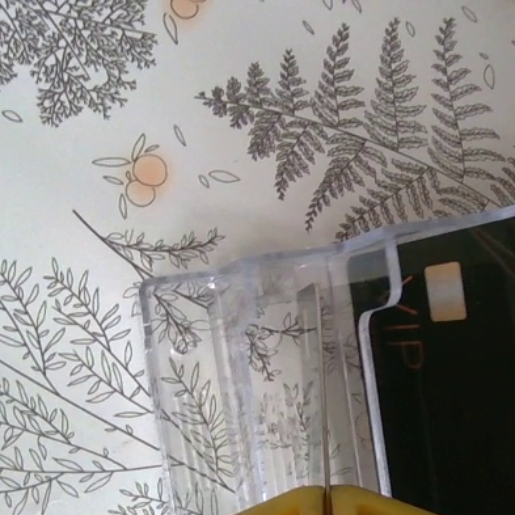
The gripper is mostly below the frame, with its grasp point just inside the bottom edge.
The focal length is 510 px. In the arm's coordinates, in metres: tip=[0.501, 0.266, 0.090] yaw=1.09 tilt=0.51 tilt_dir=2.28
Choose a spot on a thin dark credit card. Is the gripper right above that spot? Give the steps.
Thin dark credit card: pixel (493, 399)
Spot straight below the gripper: (279, 435)
Error right in the picture ~ 0.028 m
Error up in the picture ~ 0.020 m
Picture right, in the arm's axes = (cos(yaw), sin(yaw)) = (cos(1.09), sin(1.09)) = (0.462, 0.887)
Picture up, in the arm's axes = (-sin(yaw), cos(yaw)) = (-0.887, 0.462)
Move = error right * picture right + error up * picture up = 0.028 * (0.462, 0.887) + 0.020 * (-0.887, 0.462) = (-0.005, 0.034) m
Target = tip + move = (0.501, 0.266) + (-0.005, 0.034) = (0.496, 0.300) m
Distance to move = sqrt((-0.005)**2 + 0.034**2) = 0.034 m
Lined up (within 0.02 m)? 0.034 >= 0.02, so no
